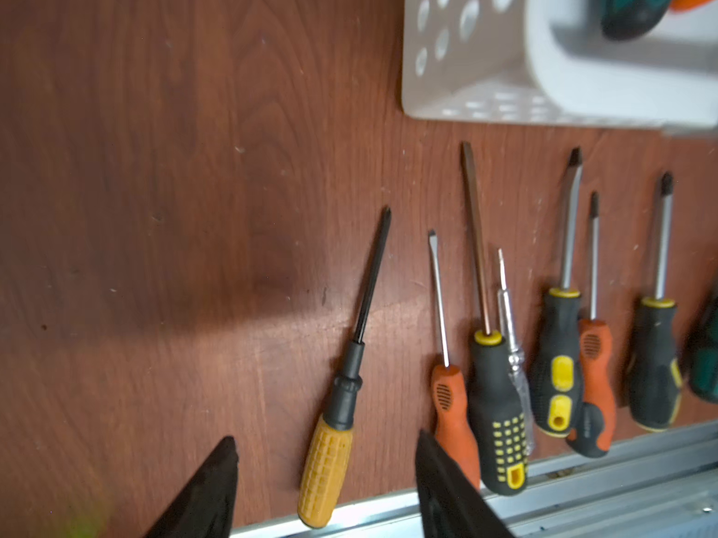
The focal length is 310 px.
Calculate the gripper-frame translation, excluding approach, that aligns the gripper with the white perforated bin at pixel (x=509, y=56). [cm] Answer in JSON. Use signs: + is right and up. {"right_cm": 4.2, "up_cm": 9.7}
how much to nudge the hand left or right for the yellow-handled screwdriver at pixel (x=334, y=431)
[cm] Answer in JSON. Positive means right. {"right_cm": 0.4}
In the direction the fingers point, how far is the yellow-handled screwdriver at pixel (x=334, y=431) ahead of the jaws in cm? Answer in JSON. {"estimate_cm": 4.8}
would 4.4 cm of forward travel leave the gripper short of the white perforated bin at pixel (x=509, y=56)
Answer in JSON. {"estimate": false}
Is the orange screwdriver at pixel (x=454, y=437) less than 30 cm away from the gripper tips or not? Answer in JSON. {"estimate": true}
